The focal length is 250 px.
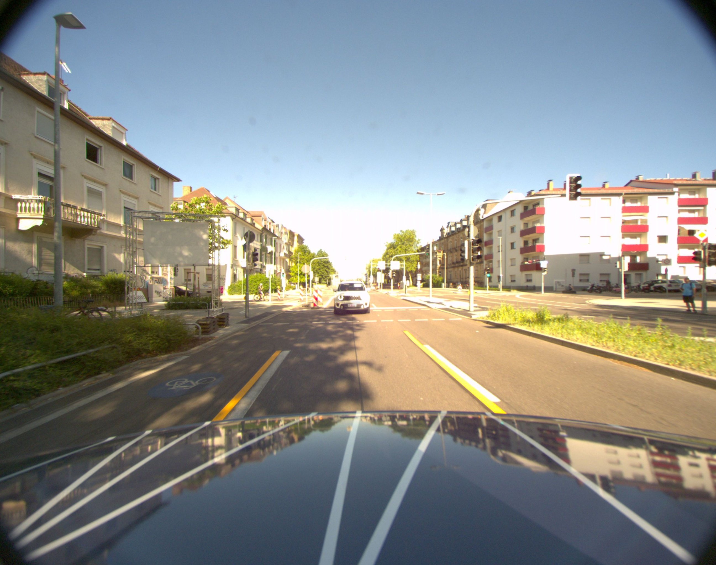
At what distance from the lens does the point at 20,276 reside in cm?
1109

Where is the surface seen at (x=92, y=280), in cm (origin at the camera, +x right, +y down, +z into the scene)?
(-1566, -30, 1476)

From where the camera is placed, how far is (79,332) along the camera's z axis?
5272 mm

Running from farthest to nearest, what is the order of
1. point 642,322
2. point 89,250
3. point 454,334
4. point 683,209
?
1. point 683,209
2. point 89,250
3. point 642,322
4. point 454,334

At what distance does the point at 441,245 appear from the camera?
7366 cm

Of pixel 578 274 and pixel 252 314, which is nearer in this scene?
pixel 252 314

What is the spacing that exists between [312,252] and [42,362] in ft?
231

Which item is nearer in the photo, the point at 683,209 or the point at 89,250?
the point at 89,250

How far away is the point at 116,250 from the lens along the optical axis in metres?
17.9

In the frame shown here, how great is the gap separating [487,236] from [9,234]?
5780 centimetres

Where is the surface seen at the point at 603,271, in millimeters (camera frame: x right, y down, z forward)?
(35433, -1941, 36518)

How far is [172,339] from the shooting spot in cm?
628

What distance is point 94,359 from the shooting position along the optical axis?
15.1 feet

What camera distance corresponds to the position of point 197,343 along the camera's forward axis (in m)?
7.20

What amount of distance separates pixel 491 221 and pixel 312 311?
48.1m

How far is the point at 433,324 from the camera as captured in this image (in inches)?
392

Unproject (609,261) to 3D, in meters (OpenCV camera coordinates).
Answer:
(36.54, -3.40, 36.80)

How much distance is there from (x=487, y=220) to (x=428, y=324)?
48.7 m

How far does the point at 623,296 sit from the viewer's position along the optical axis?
979 inches

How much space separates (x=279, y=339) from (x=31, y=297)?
540 inches

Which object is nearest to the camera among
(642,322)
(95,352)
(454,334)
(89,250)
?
(95,352)

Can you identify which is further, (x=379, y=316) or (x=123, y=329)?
(x=379, y=316)

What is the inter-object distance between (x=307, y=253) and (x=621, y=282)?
63338 mm
